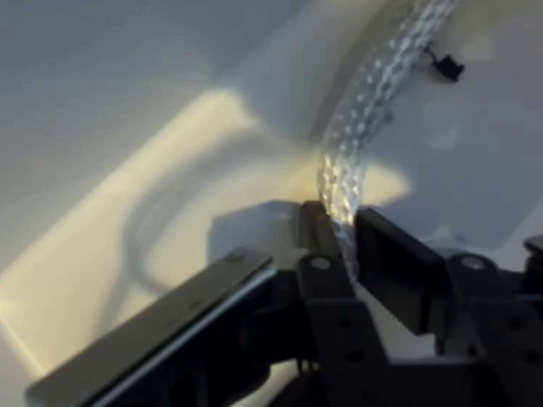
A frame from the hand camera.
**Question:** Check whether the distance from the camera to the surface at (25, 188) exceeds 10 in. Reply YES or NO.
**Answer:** NO.

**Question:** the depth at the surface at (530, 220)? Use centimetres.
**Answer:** Maybe 16.9 cm.

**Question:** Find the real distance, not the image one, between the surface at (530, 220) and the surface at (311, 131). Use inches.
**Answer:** It's about 2.9 in.

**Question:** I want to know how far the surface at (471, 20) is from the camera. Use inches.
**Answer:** The camera is 6.4 in from the surface at (471, 20).

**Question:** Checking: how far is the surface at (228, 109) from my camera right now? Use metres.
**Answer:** Roughly 0.177 m.

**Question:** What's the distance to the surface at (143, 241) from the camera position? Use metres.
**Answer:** It's about 0.191 m away.

